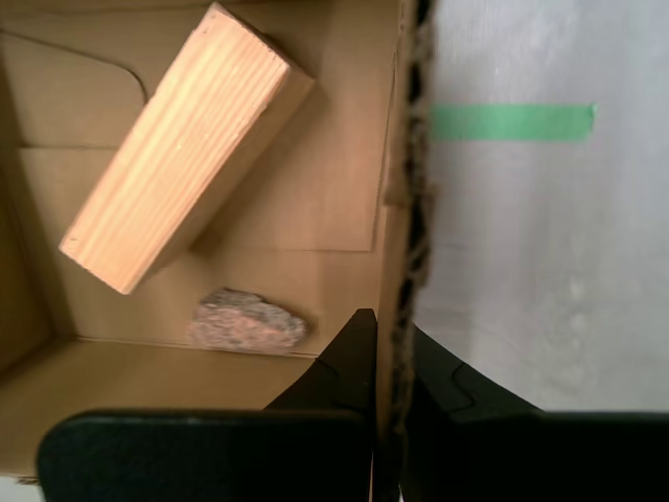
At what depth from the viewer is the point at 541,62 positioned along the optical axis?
0.595 ft

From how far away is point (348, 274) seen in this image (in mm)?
217

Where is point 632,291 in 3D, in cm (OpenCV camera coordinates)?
(14.9, 1.9, 20.5)

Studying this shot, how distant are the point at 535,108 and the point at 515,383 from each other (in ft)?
0.47

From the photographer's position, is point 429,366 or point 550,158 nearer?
point 429,366

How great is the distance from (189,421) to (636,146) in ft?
0.74

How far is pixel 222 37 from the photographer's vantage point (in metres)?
0.15

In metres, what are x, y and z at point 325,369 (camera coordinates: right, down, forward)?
(-0.003, 0.020, 0.069)

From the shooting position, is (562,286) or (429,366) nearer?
(429,366)

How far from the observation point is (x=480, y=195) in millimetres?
199

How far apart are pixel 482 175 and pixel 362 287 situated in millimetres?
83

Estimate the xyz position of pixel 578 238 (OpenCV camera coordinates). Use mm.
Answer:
(119, -7, 201)

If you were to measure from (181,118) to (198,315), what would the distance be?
0.11 m

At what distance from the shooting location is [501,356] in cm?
22.0

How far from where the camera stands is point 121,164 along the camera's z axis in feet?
0.55

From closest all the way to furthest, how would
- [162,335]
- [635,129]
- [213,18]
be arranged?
[213,18] < [635,129] < [162,335]

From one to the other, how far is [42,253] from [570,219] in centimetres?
28.5

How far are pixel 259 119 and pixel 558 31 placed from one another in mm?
138

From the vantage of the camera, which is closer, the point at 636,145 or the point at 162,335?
the point at 636,145

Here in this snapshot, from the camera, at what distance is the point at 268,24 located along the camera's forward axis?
18.4 centimetres

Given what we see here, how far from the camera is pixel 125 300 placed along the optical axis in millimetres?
232

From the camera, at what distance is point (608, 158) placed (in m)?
0.19

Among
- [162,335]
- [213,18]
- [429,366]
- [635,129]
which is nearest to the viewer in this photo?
[429,366]
